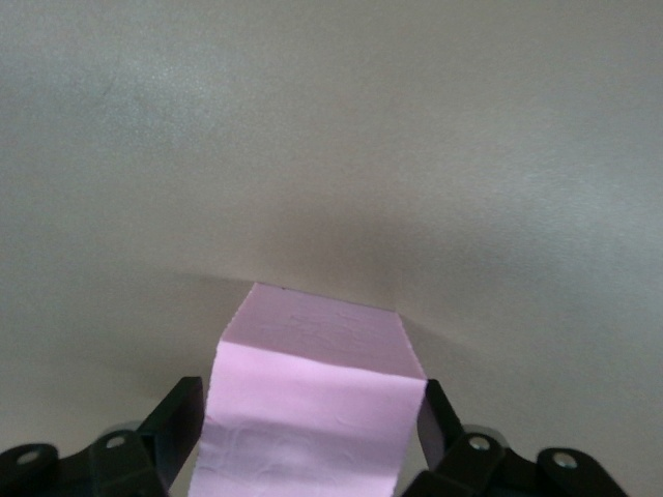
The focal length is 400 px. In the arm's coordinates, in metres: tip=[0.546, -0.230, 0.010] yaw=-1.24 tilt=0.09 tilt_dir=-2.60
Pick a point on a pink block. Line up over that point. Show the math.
Pink block: pixel (311, 415)
Where the gripper would land: (309, 404)
Offset right in the image ≈ 0.003 m
Offset up in the image ≈ 0.023 m (as if seen from straight overhead; perspective puts the point's pixel below the landing spot)
Image right, in the arm's axes = (cos(yaw), sin(yaw)) = (cos(-1.24), sin(-1.24)) = (0.325, -0.946)
Image up, in the arm's axes = (-sin(yaw), cos(yaw)) = (0.946, 0.325)
Move = offset right × image right + offset up × image up = 0.003 × (0.325, -0.946) + 0.023 × (0.946, 0.325) = (0.023, 0.005) m
New position = tip + move = (0.546, -0.230) + (0.023, 0.005) = (0.569, -0.225) m
Distance to move = √(0.023² + 0.005²) = 0.024 m
Lined up already (within 0.02 m)? 0.024 ≥ 0.02, so no
